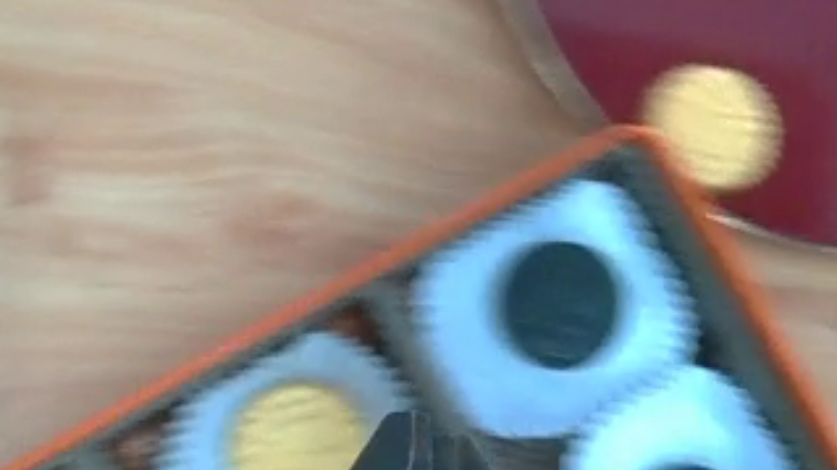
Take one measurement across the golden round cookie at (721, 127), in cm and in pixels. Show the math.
Actual span ~ 5.4 cm
Endpoints: (667, 73), (767, 173)
Apparent span = sqrt((767 - 667)**2 + (173 - 73)**2) = 141 px
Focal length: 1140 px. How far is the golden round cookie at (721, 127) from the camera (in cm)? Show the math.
Depth = focal length * actual span / apparent span = 1140 * 5.4 / 141 = 43.7 cm
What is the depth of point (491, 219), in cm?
39.0
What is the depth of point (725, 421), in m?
0.408
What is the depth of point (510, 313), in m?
0.400
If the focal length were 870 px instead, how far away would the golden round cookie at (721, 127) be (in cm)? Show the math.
Depth = focal length * actual span / apparent span = 870 * 5.4 / 141 = 33.3 cm
